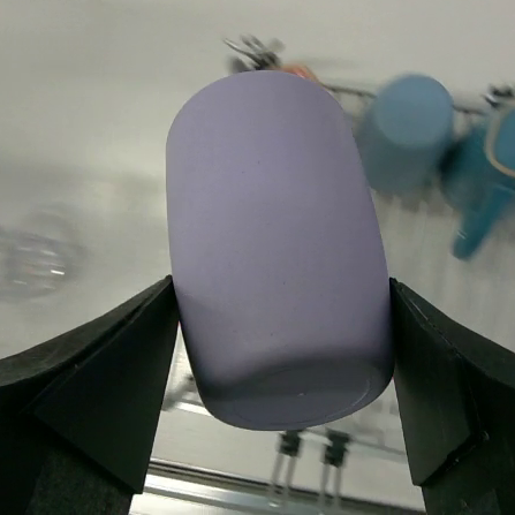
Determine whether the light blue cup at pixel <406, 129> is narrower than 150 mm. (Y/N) Y
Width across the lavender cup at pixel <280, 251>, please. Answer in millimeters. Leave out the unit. 65
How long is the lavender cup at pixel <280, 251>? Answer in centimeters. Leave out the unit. 12.3
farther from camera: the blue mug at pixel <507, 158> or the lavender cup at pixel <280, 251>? blue mug
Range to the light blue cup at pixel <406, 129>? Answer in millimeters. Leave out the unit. 300
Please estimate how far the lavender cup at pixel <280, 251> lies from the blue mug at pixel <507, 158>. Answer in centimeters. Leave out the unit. 22.6
